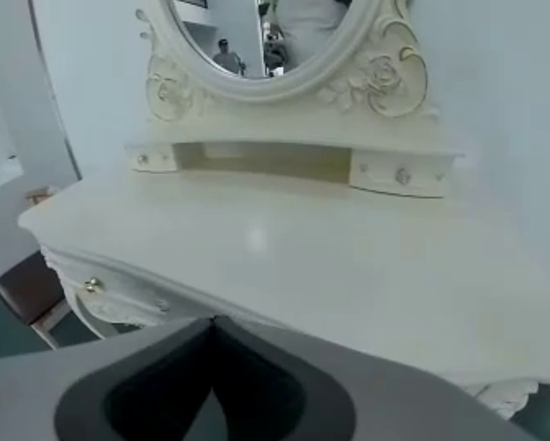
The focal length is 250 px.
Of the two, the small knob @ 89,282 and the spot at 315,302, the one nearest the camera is the spot at 315,302.
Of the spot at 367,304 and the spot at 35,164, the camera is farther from the spot at 35,164.
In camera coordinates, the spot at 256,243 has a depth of 33.3 centimetres.
